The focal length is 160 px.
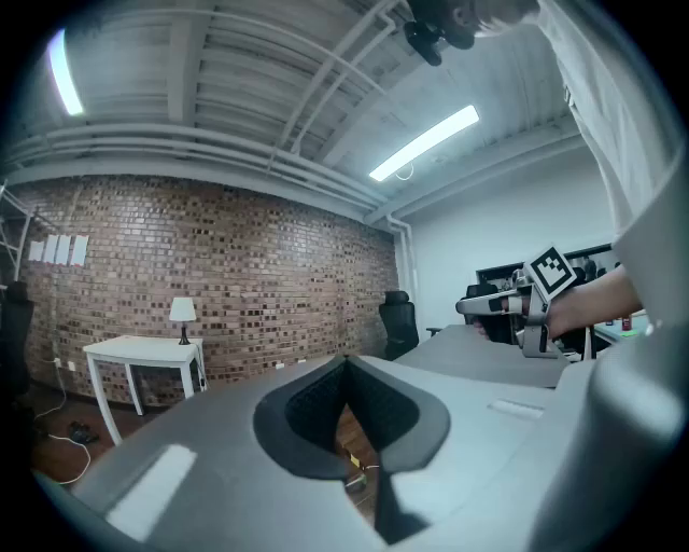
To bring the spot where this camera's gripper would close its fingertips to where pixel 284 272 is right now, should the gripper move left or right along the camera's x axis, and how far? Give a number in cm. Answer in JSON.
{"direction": "left", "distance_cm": 66.2}

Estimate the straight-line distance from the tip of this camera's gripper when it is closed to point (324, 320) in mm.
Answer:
1943

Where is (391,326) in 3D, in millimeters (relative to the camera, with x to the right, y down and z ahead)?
(570, 604, 1828)

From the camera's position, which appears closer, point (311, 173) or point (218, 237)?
point (218, 237)

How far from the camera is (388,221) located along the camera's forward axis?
2.62 metres

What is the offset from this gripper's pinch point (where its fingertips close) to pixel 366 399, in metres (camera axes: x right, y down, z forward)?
(0.006, 0.018, -0.031)

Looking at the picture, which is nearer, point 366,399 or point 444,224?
point 366,399

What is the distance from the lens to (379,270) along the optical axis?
108.24 inches

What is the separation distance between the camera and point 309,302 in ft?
6.20

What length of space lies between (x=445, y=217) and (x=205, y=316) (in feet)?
11.11

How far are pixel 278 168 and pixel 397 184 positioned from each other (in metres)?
1.96

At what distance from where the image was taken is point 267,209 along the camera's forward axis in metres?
1.75

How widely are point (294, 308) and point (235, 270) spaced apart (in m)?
0.75

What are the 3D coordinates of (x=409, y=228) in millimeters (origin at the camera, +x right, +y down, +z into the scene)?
(1137, -801, 2604)

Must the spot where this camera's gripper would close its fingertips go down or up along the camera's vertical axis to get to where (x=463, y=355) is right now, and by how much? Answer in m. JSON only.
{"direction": "down", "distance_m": 0.366}

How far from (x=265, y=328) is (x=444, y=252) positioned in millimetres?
2662

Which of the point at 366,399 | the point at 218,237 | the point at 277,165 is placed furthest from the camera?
the point at 277,165

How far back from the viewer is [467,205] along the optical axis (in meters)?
2.00

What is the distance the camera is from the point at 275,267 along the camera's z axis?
1709mm

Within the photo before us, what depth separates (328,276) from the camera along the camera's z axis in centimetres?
211.5

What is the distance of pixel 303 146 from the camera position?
170.7cm

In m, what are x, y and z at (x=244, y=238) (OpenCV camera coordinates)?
(-1.036, -0.383, 1.553)

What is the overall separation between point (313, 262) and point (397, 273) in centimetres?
177.9

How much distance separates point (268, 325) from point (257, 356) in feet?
1.12

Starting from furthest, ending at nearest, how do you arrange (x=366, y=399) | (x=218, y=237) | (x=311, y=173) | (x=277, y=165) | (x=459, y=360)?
(x=311, y=173)
(x=277, y=165)
(x=218, y=237)
(x=459, y=360)
(x=366, y=399)

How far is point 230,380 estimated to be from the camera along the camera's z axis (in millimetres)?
1226

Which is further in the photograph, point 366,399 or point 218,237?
point 218,237
